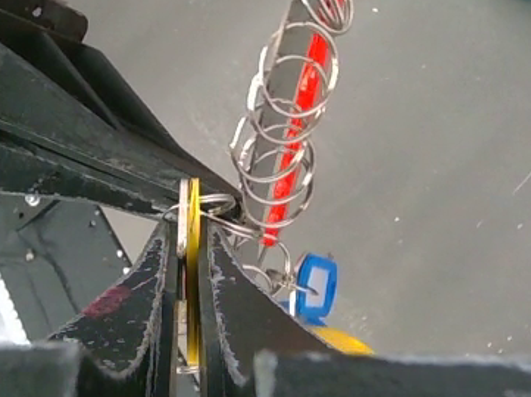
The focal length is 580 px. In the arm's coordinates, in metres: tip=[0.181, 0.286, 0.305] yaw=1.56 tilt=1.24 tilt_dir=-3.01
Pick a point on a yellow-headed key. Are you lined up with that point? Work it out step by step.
Yellow-headed key: pixel (194, 215)
Spot straight below the gripper: (353, 312)
Offset right in the image ≈ 0.008 m (measured parallel to the ground, though from here the point appears left of the landing spot)
Offset up in the image ≈ 0.000 m
Image right, in the arm's axes = (cos(yaw), sin(yaw)) = (cos(1.56), sin(1.56)) = (0.011, 1.000)
Image up, in the arm's axes = (-sin(yaw), cos(yaw)) = (-1.000, 0.011)
Move = offset right × image right + offset up × image up = 0.008 × (0.011, 1.000) + 0.000 × (-1.000, 0.011) = (0.000, 0.008) m
Goal = tip + move = (0.181, 0.286) + (0.000, 0.008) = (0.181, 0.294) m
Length of the move = √(0.000² + 0.008²) = 0.008 m
Lined up (within 0.02 m)? 0.008 < 0.02, so yes
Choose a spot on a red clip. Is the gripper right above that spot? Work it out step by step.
Red clip: pixel (287, 159)
Spot straight below the gripper: (353, 312)
Offset right in the image ≈ 0.023 m (measured parallel to the ground, though from here the point appears left of the landing spot)
Offset up in the image ≈ 0.020 m
Image right, in the arm's axes = (cos(yaw), sin(yaw)) = (cos(1.56), sin(1.56)) = (0.011, 1.000)
Image up, in the arm's axes = (-sin(yaw), cos(yaw)) = (-1.000, 0.011)
Move = offset right × image right + offset up × image up = 0.023 × (0.011, 1.000) + 0.020 × (-1.000, 0.011) = (-0.020, 0.023) m
Goal = tip + move = (0.181, 0.286) + (-0.020, 0.023) = (0.161, 0.309) m
Length of the move = √((-0.020)² + 0.023²) = 0.030 m
Lined up (within 0.02 m)? 0.030 ≥ 0.02, so no
